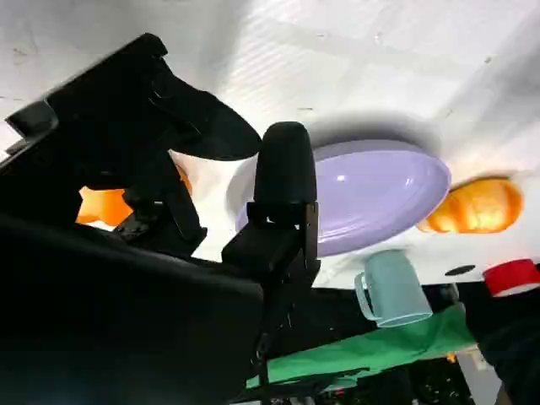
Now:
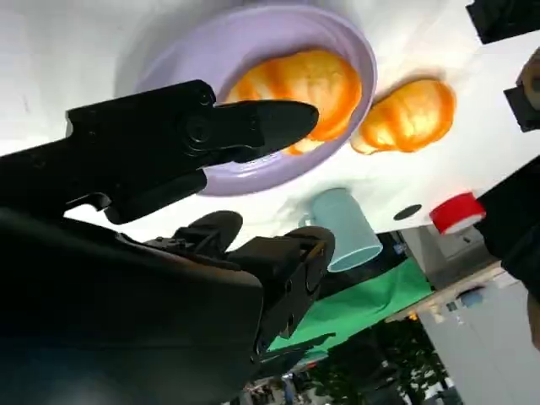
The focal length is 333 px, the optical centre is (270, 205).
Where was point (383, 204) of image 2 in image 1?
[436, 262]
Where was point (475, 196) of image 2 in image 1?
[534, 262]
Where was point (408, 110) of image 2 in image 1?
[475, 208]
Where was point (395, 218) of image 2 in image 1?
[446, 274]
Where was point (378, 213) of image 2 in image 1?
[429, 268]
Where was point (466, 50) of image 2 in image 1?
[539, 159]
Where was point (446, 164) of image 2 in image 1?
[507, 237]
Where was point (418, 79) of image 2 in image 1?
[488, 178]
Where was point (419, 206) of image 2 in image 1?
[473, 266]
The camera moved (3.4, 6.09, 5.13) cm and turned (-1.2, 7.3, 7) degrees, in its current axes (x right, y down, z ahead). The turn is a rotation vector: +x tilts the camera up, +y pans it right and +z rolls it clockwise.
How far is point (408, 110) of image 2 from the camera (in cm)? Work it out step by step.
In image 1: (475, 208)
Lens distortion: small
Without the rotation = (475, 208) rotated by (1.2, -7.3, -7) degrees = (419, 180)
Parallax in y = 180 - 110 = 70 px
Pixels from centre = 180 - 205 = -25 px
Depth = (focal length * move down - pixels from centre * move ahead) / parallax = (333 * 6.09 - (-25) * 5.13) / 70 = (2027.97 - (-128.25)) / 70 = 2156.22 / 70 = 30.8 cm
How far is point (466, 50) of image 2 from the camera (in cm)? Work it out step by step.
In image 1: (539, 159)
Lens distortion: small
Without the rotation = (539, 159) rotated by (1.2, -7.3, -7) degrees = (469, 129)
Parallax in y = 129 - 50 = 79 px
Pixels from centre = 129 - 205 = -76 px
Depth = (focal length * move down - pixels from centre * move ahead) / parallax = (333 * 6.09 - (-76) * 5.13) / 79 = (2027.97 - (-389.88)) / 79 = 2417.85 / 79 = 30.6 cm
